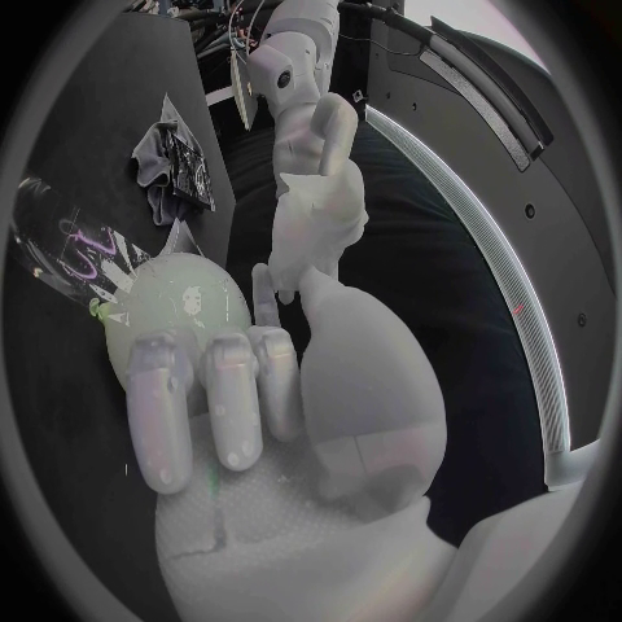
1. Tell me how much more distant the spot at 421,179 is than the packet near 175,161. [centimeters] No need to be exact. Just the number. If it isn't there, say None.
107
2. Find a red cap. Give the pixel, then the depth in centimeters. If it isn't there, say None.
None
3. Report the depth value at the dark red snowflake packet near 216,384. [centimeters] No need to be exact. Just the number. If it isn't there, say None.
None
